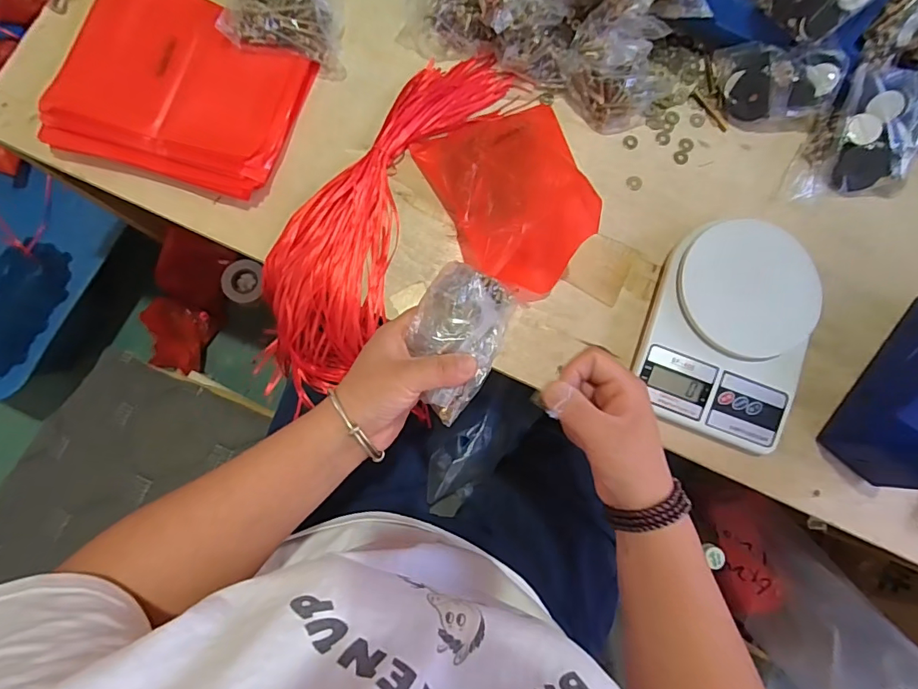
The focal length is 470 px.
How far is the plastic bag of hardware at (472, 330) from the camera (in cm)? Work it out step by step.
Endpoints: (493, 278), (424, 403)
Actual span ≈ 10.6 cm
Apparent span = √((493 − 424)² + (403 − 278)²) = 143 px
Depth = focal length × actual span / apparent span = 470 × 10.6 / 143 = 34.8 cm
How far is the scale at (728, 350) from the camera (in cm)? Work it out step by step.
Endpoints: (763, 222), (696, 433)
Actual span ≈ 21.5 cm
Apparent span = √((763 − 696)² + (433 − 222)²) = 221 px
Depth = focal length × actual span / apparent span = 470 × 21.5 / 221 = 45.7 cm
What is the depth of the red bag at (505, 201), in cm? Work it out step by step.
Endpoints: (463, 125), (548, 294)
Actual span ≈ 18.5 cm
Apparent span = √((548 − 463)² + (294 − 125)²) = 189 px
Depth = focal length × actual span / apparent span = 470 × 18.5 / 189 = 46.0 cm
